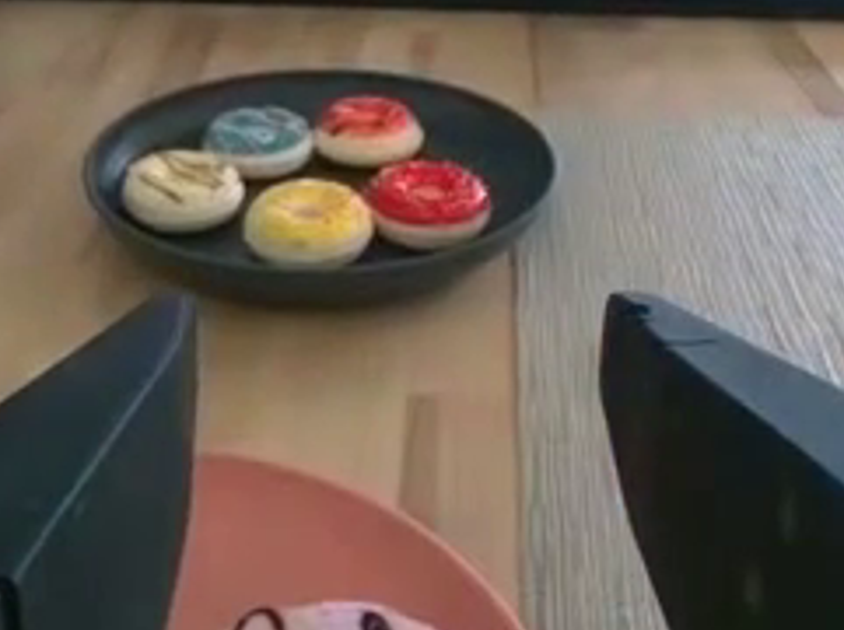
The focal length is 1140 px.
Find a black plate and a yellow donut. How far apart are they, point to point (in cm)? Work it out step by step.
Black plate: pixel (481, 134), depth: about 51.2 cm
Yellow donut: pixel (309, 225), depth: about 42.9 cm
Offset across the image: about 8.5 cm
Depth offset = 51.2 - 42.9 = 8.3 cm
Straight-line distance = sqrt(offset across the image^2 + depth offset^2) = sqrt(8.5^2 + 8.3^2) = 11.9 cm
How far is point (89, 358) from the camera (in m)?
0.087
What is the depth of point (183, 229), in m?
0.451
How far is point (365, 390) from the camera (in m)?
0.371
